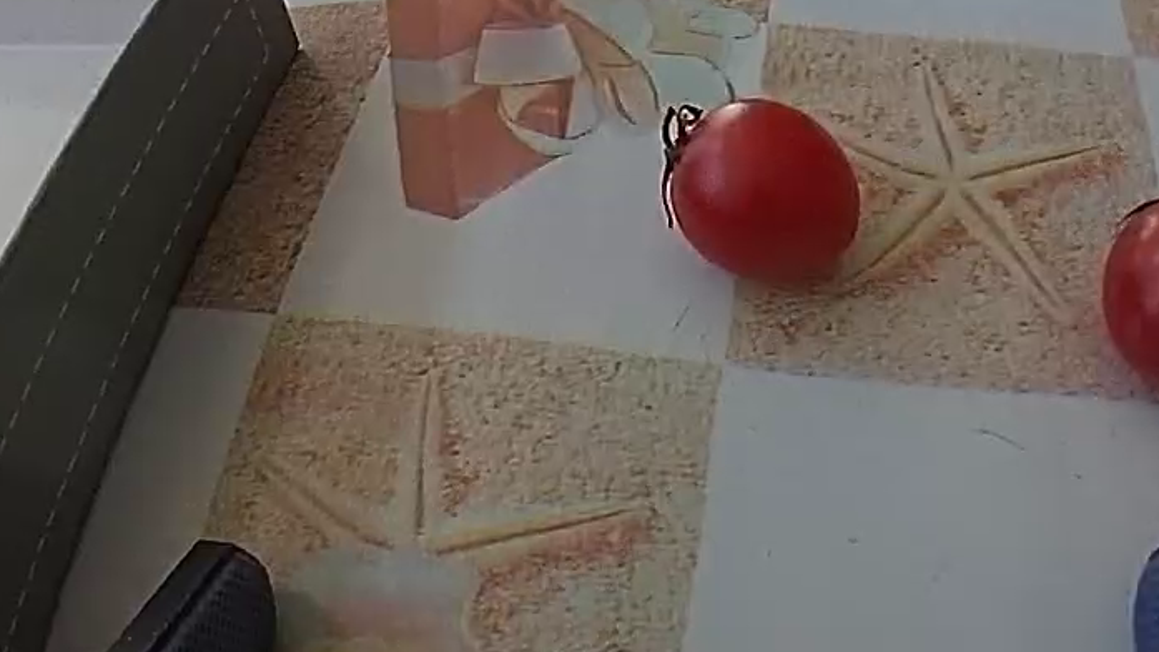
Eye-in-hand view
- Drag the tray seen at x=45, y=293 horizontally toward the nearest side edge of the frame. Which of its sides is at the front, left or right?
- left
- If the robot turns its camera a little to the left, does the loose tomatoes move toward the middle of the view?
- no
